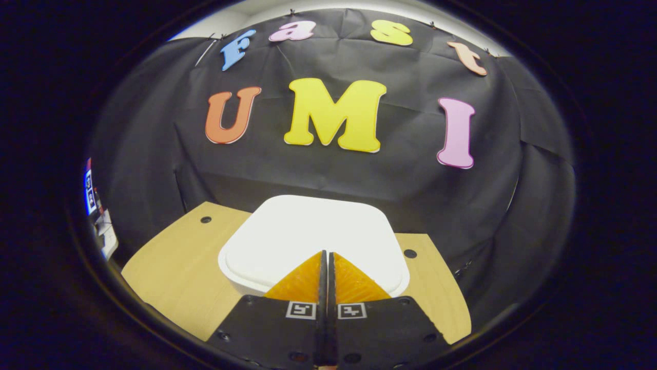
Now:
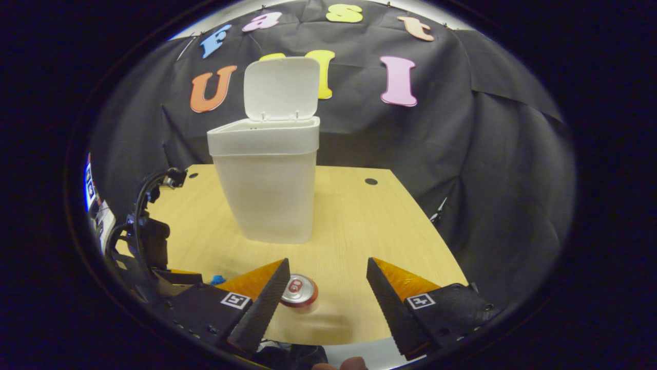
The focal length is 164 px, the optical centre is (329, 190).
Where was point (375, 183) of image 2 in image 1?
[414, 256]
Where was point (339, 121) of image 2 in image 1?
[385, 184]
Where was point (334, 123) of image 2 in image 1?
[379, 186]
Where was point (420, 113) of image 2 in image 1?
[470, 173]
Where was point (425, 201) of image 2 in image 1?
[453, 262]
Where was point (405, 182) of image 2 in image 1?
[440, 246]
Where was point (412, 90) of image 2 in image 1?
[470, 146]
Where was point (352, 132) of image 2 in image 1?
[398, 196]
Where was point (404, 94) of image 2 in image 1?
[462, 152]
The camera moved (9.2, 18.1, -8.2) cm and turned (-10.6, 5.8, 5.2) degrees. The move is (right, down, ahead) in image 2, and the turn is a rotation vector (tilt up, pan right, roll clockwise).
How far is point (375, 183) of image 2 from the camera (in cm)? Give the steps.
In image 1: (414, 256)
Lens distortion: too large to triangulate
Depth by eye ~ 64.1 cm
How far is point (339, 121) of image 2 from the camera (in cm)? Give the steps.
In image 1: (385, 184)
Lens distortion: too large to triangulate
Depth by eye ~ 62.4 cm
